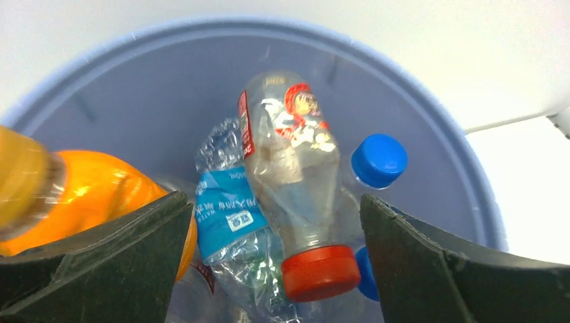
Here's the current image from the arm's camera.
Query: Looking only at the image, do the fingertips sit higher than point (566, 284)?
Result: Yes
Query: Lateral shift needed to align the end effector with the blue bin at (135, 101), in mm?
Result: Left 90 mm
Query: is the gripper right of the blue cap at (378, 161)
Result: No
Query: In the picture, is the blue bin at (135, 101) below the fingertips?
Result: No
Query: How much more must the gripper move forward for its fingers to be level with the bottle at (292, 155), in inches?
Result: About 1.3 in
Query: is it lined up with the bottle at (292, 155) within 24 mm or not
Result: Yes
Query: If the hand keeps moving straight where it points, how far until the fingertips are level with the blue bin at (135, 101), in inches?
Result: About 2.6 in
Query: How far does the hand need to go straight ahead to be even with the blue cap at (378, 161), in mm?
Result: About 25 mm
